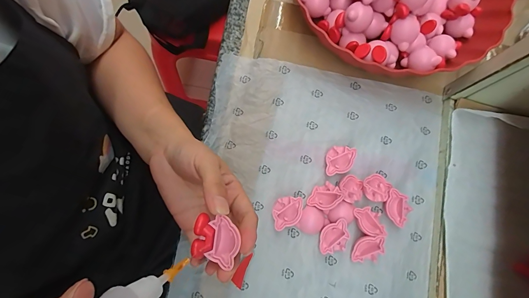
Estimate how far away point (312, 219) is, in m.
0.286
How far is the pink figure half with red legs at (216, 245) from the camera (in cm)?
20.0
